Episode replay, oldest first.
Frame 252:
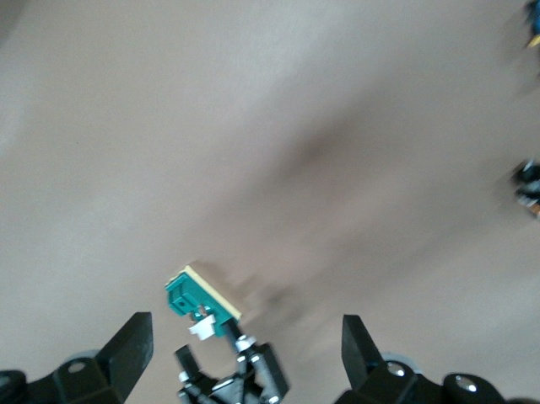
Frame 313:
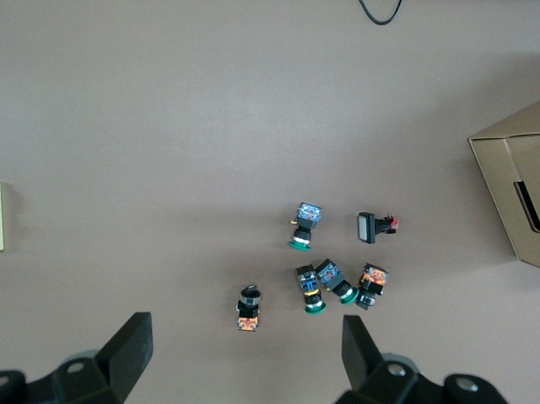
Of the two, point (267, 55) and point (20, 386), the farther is point (267, 55).
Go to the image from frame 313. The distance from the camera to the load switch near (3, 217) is 56.0 centimeters.
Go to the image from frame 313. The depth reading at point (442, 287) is 59.4 centimeters.
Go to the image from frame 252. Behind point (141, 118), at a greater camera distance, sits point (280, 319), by 10.1 centimeters.
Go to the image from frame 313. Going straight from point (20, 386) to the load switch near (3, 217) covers 60.2 centimeters.
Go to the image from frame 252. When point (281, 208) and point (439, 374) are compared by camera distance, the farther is point (439, 374).
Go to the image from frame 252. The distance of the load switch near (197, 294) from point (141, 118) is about 25.6 centimeters.
